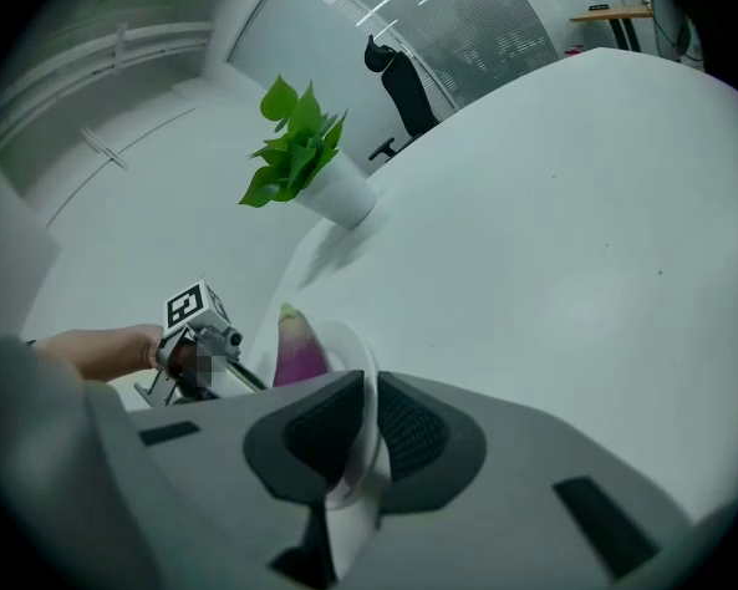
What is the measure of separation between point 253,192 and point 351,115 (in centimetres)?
186.6

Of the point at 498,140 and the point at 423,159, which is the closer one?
the point at 498,140

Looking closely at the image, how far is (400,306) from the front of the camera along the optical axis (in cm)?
13.9

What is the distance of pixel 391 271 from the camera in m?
0.166

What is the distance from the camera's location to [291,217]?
131.2cm

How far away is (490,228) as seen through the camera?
107 millimetres

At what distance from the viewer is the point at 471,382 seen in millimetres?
80

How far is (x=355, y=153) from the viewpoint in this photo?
1.637 m

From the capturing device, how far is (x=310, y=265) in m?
0.369

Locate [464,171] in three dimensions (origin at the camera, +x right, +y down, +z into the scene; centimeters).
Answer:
(9.5, -12.1, 15.1)

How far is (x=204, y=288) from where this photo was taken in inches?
7.76

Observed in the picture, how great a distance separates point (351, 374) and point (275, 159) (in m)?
0.270

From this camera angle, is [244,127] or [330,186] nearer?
[330,186]

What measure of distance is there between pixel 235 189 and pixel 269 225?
36.9cm

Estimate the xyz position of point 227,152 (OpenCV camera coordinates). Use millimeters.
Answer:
(-1100, -1068, 1010)

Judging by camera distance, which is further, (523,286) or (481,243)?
(481,243)

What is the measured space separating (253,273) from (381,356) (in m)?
1.192
